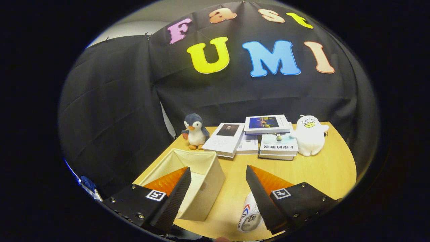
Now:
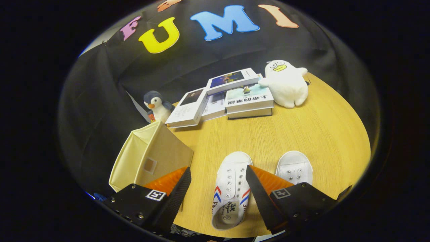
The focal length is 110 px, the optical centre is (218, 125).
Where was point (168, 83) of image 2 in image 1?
[204, 106]
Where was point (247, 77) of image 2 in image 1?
[281, 126]
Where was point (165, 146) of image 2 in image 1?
[214, 173]
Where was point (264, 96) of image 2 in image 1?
[291, 147]
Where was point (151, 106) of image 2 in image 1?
[191, 128]
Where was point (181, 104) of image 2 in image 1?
[218, 133]
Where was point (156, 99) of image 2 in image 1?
[197, 123]
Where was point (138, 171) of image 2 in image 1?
[196, 193]
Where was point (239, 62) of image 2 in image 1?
[274, 105]
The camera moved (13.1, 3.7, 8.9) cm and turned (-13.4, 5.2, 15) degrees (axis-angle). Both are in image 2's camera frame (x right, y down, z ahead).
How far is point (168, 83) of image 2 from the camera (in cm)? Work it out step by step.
Match in image 1: (204, 106)
Lens distortion: too large to triangulate
Depth ≈ 75.1 cm
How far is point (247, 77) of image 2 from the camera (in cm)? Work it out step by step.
Match in image 1: (281, 126)
Lens distortion: too large to triangulate
Depth ≈ 42.4 cm
